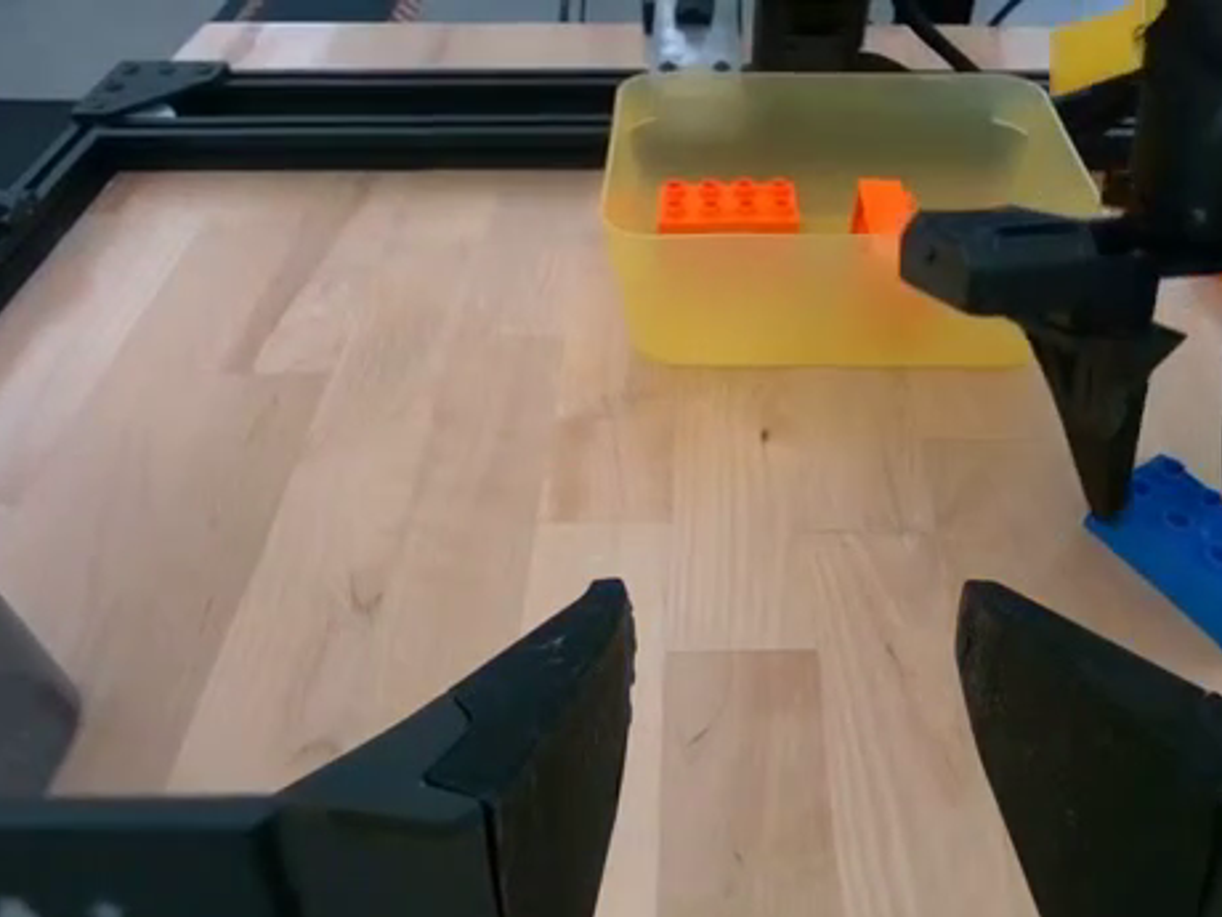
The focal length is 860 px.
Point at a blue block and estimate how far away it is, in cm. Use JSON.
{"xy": [1207, 556], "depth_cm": 26.6}
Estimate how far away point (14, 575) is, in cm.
28.4
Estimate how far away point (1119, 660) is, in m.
0.082
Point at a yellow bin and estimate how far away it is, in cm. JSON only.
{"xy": [742, 296], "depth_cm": 32.0}
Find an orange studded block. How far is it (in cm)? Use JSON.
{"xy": [747, 203], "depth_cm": 38.0}
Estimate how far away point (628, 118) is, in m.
0.368
